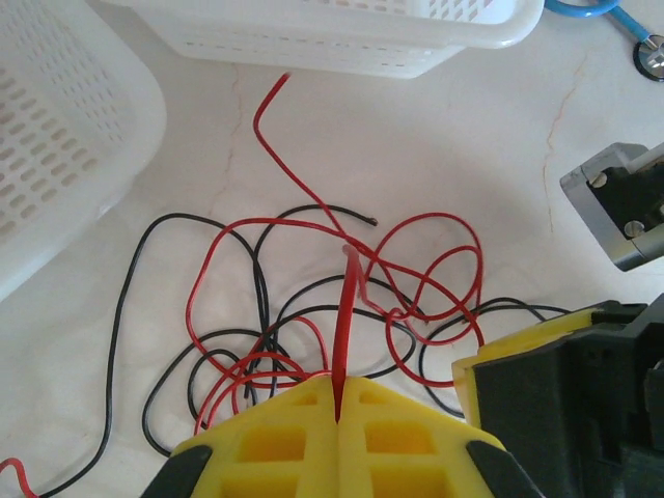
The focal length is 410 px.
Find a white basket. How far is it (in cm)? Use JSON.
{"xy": [395, 38], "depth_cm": 22.1}
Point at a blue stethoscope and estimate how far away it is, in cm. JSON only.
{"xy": [648, 51], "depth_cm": 37.0}
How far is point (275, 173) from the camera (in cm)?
29.8
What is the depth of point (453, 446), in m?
0.063
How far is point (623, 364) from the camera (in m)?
0.125
